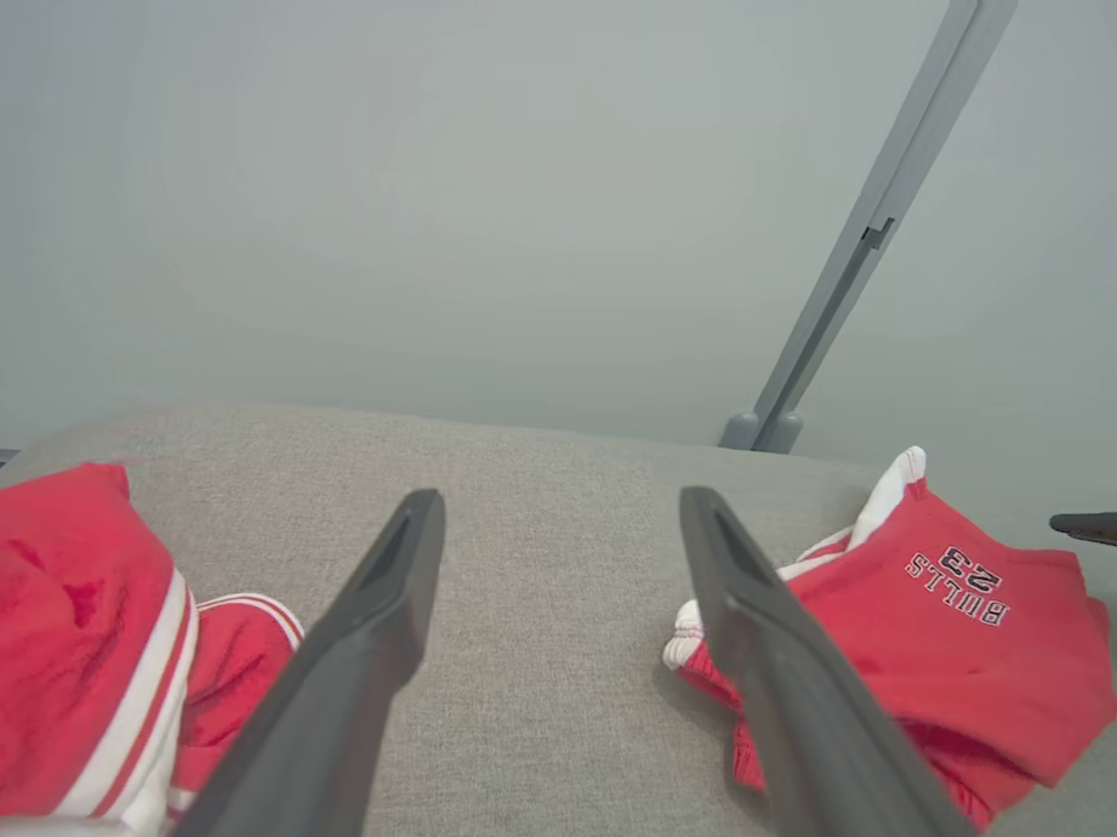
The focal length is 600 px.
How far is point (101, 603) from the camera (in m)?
0.17
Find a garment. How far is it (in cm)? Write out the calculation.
Pixel: (961, 616)
Edge pixels: (873, 496), (1075, 758)
Apparent size = sqrt((1075 - 873)**2 + (758 - 496)**2) = 331 px
Actual size ~ 17.7 cm
Distance from the camera = focal length * actual size / apparent size = 600 * 17.7 / 331 = 32.1 cm
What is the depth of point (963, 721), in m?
0.22
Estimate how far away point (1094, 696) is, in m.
0.25
